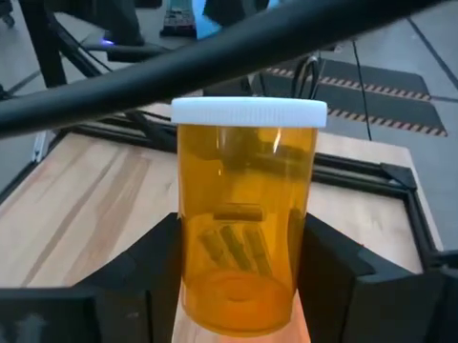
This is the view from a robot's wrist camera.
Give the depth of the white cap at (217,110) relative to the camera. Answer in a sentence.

The range from the camera to the white cap at (217,110) is 3.2 in.

